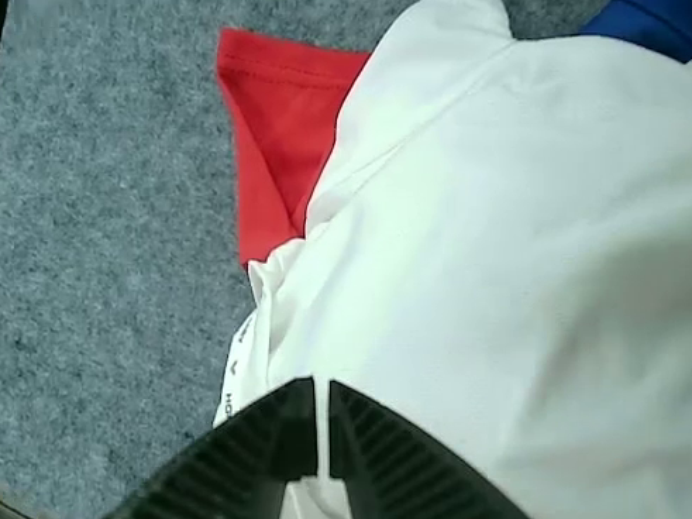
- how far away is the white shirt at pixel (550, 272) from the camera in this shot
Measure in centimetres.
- Approx. 17.1 cm
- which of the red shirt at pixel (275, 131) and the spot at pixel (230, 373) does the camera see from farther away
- The red shirt at pixel (275, 131)
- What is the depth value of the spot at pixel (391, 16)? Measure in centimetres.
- Approx. 27.1 cm
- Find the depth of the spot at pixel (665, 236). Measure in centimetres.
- Approx. 16.8 cm
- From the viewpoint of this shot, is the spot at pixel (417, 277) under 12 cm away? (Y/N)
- N
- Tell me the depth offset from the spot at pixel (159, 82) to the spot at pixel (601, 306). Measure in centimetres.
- Approx. -13.6 cm
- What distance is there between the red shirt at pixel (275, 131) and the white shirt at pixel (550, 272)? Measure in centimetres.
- Approx. 15.0 cm
